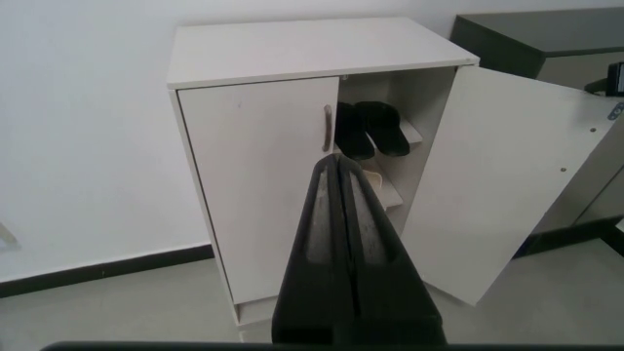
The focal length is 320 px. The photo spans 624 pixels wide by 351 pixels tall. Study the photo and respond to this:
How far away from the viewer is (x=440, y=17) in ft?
2.713

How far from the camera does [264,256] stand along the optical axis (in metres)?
0.804

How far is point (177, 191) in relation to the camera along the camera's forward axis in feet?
3.184

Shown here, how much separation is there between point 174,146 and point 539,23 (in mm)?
986

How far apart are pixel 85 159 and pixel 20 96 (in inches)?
7.47

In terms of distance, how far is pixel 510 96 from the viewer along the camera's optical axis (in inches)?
23.29

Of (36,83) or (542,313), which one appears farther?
(542,313)

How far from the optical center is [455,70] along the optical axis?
0.623 metres

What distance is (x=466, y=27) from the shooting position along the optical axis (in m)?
0.810

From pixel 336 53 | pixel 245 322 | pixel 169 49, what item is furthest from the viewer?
pixel 245 322

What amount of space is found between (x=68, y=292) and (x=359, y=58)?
120.1 cm

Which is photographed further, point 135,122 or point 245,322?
point 245,322

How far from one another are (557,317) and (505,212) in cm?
80.0

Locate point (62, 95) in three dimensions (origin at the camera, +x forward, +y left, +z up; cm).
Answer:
(72.2, 56.0, 19.2)

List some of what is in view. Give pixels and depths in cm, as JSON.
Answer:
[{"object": "cabinet", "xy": [292, 58], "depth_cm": 54.8}]

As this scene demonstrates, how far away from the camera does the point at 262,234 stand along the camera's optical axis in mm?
742

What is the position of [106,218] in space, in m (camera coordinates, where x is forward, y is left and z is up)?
(0.973, 0.620, -0.118)

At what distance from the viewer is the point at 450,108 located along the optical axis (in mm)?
653
